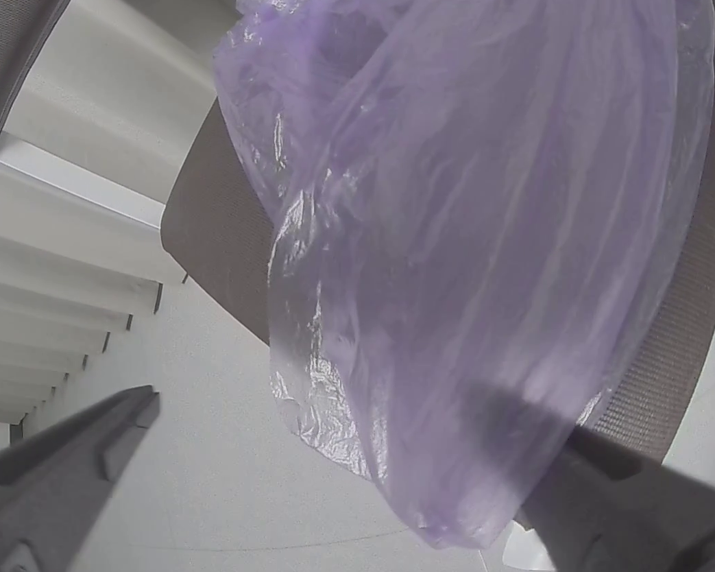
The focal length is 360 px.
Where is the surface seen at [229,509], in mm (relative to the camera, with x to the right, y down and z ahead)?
(-275, 534, 749)

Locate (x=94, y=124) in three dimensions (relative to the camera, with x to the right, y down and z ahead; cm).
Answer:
(-44.9, -26.4, 46.2)

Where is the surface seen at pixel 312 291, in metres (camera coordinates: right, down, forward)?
(-0.014, 0.002, 0.115)

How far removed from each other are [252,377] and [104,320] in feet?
2.12

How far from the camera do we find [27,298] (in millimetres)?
775

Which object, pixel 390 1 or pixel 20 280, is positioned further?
pixel 20 280

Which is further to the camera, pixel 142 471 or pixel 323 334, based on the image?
pixel 142 471

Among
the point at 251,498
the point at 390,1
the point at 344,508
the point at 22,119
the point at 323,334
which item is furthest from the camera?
the point at 251,498

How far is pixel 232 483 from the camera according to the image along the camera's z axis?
2.491ft

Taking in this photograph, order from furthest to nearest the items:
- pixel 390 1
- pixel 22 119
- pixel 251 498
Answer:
pixel 251 498 → pixel 22 119 → pixel 390 1

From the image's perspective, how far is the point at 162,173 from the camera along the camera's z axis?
64.2 centimetres

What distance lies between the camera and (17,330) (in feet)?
2.83

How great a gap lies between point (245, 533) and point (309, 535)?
0.18 m

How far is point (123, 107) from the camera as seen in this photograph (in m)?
0.45

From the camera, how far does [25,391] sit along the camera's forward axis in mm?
1222

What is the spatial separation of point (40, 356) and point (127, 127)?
113.8 cm

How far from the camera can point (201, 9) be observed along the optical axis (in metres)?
0.37

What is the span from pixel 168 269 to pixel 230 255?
0.81 metres

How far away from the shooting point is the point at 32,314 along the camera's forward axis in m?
0.83

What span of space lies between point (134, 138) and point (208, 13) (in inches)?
10.80

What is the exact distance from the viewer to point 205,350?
884 mm

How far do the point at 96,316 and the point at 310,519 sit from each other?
2.930 feet

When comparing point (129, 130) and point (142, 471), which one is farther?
point (142, 471)
